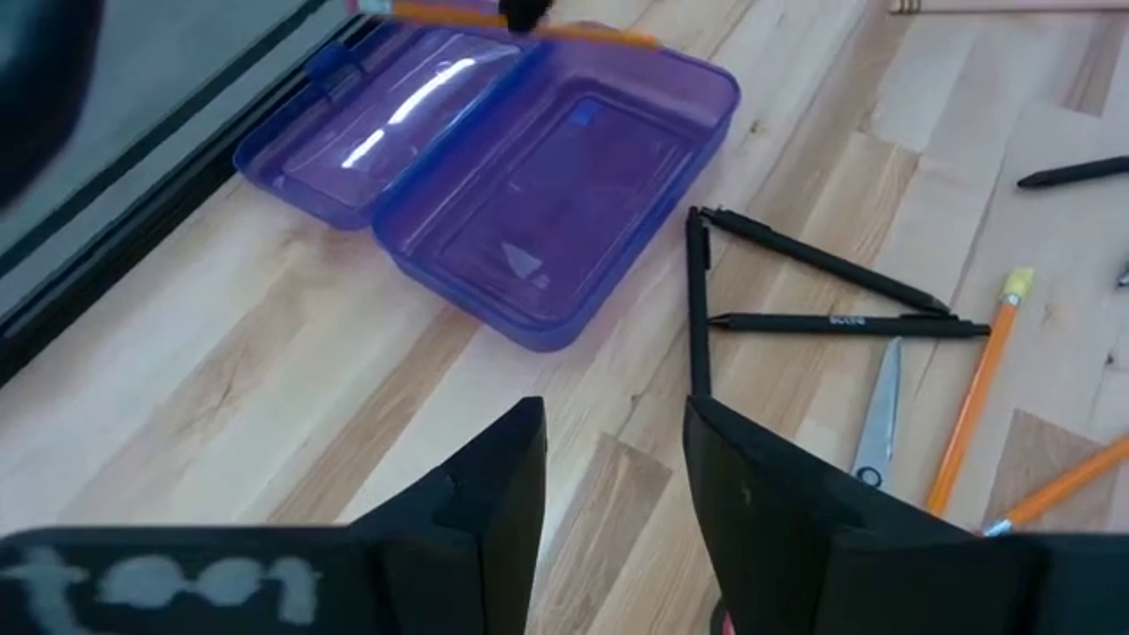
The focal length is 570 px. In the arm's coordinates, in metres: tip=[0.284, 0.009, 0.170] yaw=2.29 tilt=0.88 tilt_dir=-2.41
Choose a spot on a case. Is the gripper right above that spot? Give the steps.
Case: pixel (512, 168)
Where the gripper would land: (601, 561)
Offset right in the picture ≈ -0.051 m
Offset up in the picture ≈ 0.240 m
Picture right, in the arm's axes = (cos(yaw), sin(yaw)) = (cos(2.29), sin(2.29)) = (-0.659, 0.752)
Picture up, in the arm's axes = (-sin(yaw), cos(yaw)) = (-0.752, -0.659)
Move = offset right · picture right + offset up · picture up = -0.051 · (-0.659, 0.752) + 0.240 · (-0.752, -0.659) = (-0.147, -0.197) m
New position = tip + move = (0.284, 0.009) + (-0.147, -0.197) = (0.137, -0.188) m
Length of the move = √((-0.147)² + (-0.197)²) = 0.246 m
Lined up (within 0.02 m)? 0.246 ≥ 0.02, so no
